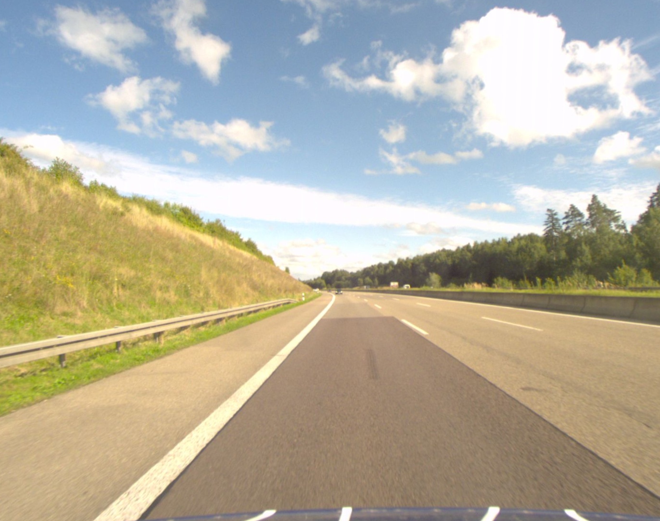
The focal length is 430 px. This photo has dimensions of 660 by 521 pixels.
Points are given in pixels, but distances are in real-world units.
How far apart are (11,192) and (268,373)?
19.4m

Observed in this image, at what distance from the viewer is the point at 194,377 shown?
27.6ft

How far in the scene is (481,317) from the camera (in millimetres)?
19354

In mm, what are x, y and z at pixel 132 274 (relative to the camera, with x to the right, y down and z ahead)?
(-8825, 694, 19844)

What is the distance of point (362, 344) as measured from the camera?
40.0 ft

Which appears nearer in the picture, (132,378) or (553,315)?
(132,378)

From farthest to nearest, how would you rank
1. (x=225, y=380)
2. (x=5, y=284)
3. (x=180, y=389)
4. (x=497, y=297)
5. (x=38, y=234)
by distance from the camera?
(x=497, y=297)
(x=38, y=234)
(x=5, y=284)
(x=225, y=380)
(x=180, y=389)

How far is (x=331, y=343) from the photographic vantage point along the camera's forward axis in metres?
12.6

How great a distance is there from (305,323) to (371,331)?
542 cm

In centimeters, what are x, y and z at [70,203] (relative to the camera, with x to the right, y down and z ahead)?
(-1550, -337, 2709)

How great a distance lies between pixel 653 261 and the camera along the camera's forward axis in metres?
74.1

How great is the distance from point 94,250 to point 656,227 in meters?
86.8

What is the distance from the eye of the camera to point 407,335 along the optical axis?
13841mm

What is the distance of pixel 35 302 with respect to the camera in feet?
41.8

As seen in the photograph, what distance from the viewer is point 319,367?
29.4 ft

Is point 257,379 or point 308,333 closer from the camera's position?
point 257,379

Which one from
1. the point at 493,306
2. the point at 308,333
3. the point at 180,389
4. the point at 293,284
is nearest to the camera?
the point at 180,389

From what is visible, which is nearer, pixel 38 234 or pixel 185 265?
pixel 38 234

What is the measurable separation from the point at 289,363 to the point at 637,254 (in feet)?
282

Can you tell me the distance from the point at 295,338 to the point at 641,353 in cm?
931

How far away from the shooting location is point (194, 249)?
150ft

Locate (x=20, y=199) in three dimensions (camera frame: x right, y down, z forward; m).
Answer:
(-14.61, -2.82, 21.48)

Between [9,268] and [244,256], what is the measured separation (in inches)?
2240
